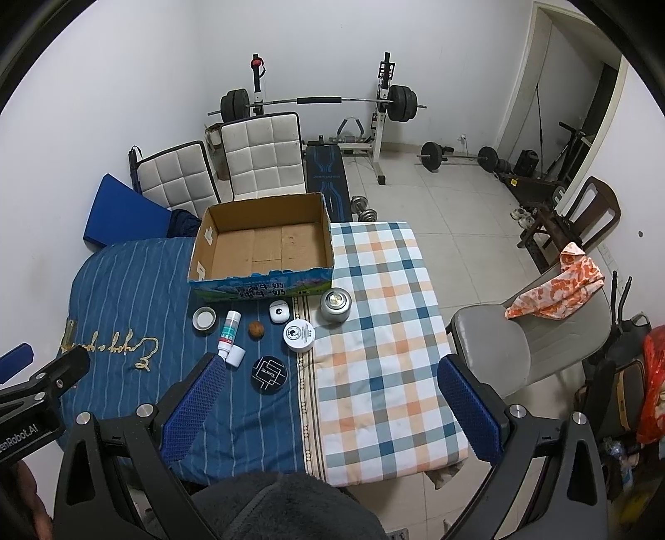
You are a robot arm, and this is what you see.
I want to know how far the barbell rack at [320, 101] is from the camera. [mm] 1482 millimeters.
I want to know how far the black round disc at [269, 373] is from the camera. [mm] 472 millimeters.
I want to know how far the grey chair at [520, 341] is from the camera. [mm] 802 millimeters.
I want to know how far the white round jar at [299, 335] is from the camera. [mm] 511 millimeters.
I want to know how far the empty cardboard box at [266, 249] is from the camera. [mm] 659 millimeters.
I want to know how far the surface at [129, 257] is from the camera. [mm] 619 millimeters.
